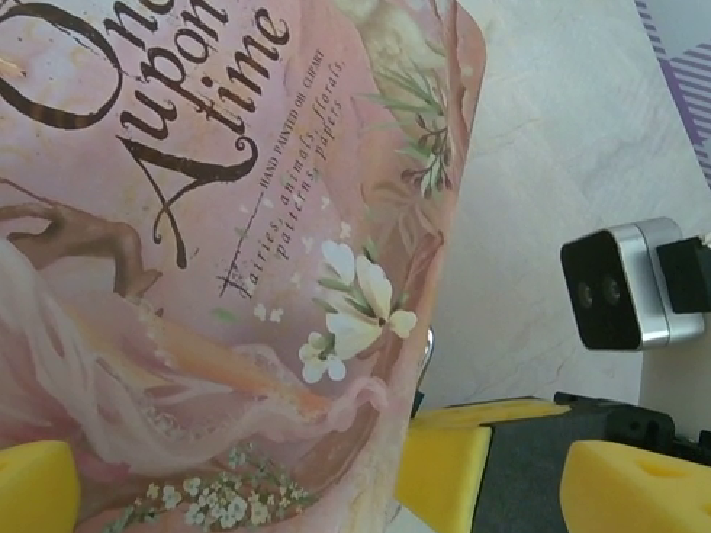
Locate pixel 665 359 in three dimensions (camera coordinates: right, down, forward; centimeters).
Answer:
(10.3, 3.1, 19.7)

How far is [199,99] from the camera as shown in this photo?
13.2 cm

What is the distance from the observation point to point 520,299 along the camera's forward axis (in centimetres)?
32.6

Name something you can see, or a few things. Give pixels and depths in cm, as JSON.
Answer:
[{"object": "pink tin", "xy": [148, 198], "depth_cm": 12.0}]

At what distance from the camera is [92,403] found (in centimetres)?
10.4

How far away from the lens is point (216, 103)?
0.14 meters

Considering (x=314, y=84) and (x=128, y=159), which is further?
(x=314, y=84)

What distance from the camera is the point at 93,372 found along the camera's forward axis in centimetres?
10.5

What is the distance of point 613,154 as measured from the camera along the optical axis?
1.425ft

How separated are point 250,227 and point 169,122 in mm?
30

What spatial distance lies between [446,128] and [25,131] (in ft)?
0.40

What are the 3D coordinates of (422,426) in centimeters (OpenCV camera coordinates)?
(2.0, 4.9, 17.7)

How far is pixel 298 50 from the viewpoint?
15.2cm

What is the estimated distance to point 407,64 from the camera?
17.6 cm

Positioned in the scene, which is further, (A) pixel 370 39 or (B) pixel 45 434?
(A) pixel 370 39

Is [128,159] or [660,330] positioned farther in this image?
[660,330]

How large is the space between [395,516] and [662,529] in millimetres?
185

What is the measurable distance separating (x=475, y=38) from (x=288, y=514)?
16.6cm
